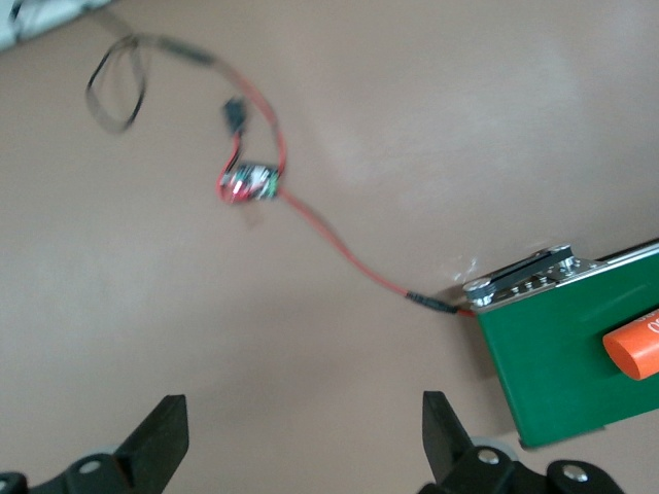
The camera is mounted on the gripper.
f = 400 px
the orange cylinder side-to-side offset from the jaws (millimetres; positive means right):
285
the orange cylinder forward offset from the jaw tips along the tool axis (millimetres):
195
